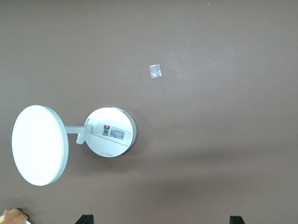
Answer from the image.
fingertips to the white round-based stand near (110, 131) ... 40.4 cm
